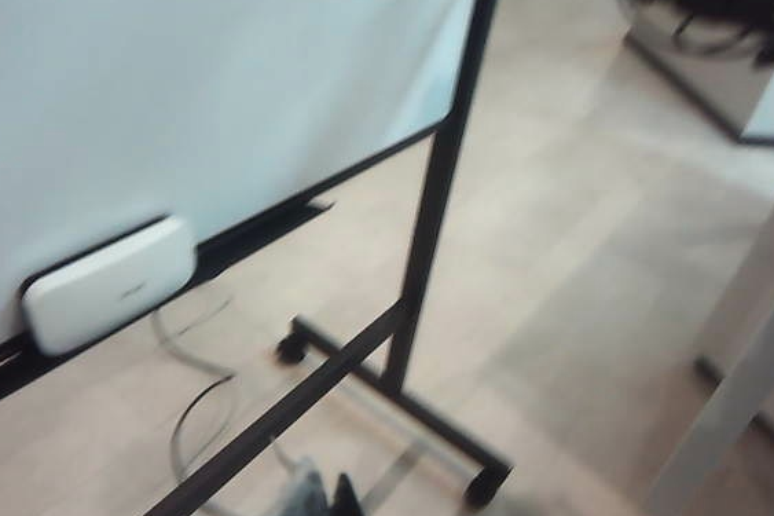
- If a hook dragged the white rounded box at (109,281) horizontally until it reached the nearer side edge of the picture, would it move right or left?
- left
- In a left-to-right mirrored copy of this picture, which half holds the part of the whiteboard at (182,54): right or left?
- right
